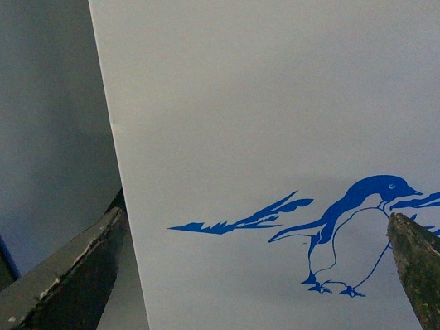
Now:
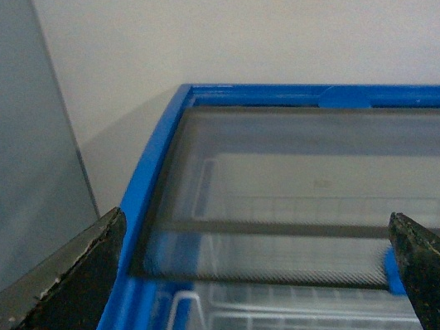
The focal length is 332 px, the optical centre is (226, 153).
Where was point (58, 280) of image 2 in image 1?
on the gripper
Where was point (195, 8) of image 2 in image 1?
out of view
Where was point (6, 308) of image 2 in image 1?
on the gripper
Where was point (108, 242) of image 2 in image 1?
on the gripper
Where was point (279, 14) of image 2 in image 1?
out of view
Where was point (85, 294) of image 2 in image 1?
on the gripper
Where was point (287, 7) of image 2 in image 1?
out of view
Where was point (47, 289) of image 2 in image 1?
on the gripper
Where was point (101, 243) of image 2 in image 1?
on the gripper
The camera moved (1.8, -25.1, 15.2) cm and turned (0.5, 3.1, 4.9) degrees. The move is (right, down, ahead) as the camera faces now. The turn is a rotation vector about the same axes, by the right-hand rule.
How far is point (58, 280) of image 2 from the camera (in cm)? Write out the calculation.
In image 1: it moves with the camera, so can't triangulate
Depth: about 6.8 cm
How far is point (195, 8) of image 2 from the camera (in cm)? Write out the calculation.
In image 1: out of view, so can't triangulate
Depth: about 51.3 cm
